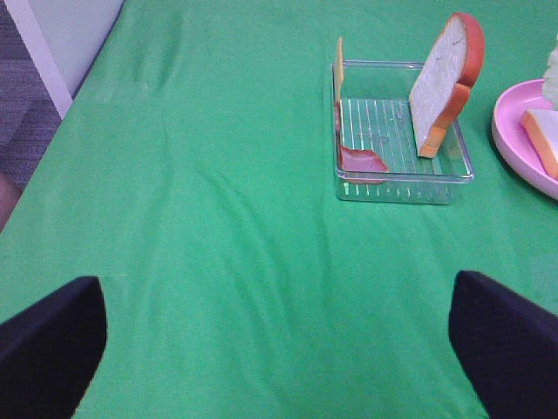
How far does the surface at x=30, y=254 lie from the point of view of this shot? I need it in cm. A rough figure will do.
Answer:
About 41 centimetres.
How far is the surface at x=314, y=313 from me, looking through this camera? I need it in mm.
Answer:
About 377 millimetres.
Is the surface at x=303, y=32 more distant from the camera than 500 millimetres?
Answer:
Yep.
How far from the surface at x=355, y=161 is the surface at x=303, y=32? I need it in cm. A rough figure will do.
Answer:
About 28 centimetres.
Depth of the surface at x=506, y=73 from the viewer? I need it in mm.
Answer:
About 610 millimetres.
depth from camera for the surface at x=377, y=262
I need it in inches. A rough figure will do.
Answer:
About 16 inches.
